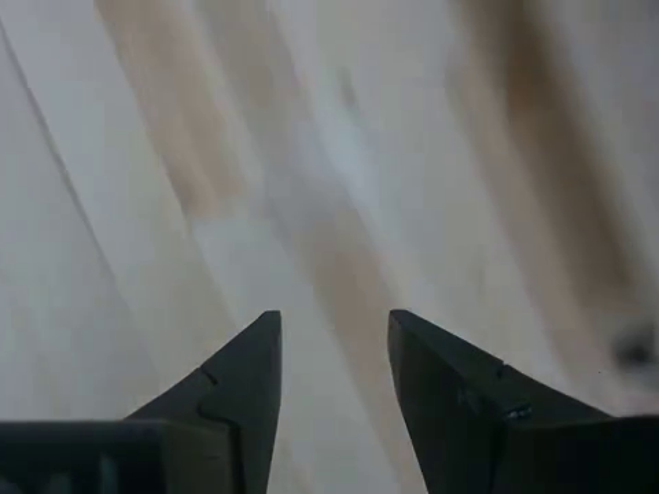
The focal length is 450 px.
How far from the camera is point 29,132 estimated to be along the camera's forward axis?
20.7cm

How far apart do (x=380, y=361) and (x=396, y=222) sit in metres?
0.073

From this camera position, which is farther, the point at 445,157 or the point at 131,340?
the point at 445,157

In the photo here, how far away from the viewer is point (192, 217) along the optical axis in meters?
0.220

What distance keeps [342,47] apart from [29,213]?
0.181 m

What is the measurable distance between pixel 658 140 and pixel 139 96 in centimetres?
25.1

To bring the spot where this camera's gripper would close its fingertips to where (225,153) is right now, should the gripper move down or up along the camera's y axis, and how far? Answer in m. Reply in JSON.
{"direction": "up", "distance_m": 0.067}

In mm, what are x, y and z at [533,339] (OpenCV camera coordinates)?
(110, 51, 251)

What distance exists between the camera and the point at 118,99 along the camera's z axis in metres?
0.216

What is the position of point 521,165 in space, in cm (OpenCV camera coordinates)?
(10.5, -4.5, 25.6)

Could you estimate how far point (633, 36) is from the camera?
8.69 inches

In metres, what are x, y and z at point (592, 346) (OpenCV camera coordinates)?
(0.145, 0.055, 0.258)

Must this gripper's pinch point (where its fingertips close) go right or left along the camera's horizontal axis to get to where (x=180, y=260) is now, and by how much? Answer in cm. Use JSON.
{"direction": "left", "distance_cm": 7.6}

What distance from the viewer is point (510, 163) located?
254 mm

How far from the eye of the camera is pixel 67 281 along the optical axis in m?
0.207

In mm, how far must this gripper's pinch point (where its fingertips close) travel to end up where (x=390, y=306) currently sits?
132

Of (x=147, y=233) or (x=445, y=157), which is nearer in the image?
(x=147, y=233)

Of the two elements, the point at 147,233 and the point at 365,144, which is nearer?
the point at 147,233

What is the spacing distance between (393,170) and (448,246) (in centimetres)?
5.0

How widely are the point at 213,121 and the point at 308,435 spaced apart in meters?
0.167

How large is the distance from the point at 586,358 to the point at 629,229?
0.081 metres

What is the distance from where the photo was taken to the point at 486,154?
0.252 m

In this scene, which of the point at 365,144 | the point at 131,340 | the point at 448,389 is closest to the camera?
the point at 448,389

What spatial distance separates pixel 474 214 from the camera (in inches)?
9.79

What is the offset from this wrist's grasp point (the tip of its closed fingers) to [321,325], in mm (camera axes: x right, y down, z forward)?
(-6, 21, 120)

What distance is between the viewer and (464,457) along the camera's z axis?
0.071m

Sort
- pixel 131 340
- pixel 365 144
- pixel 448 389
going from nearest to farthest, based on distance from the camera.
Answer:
pixel 448 389 → pixel 131 340 → pixel 365 144
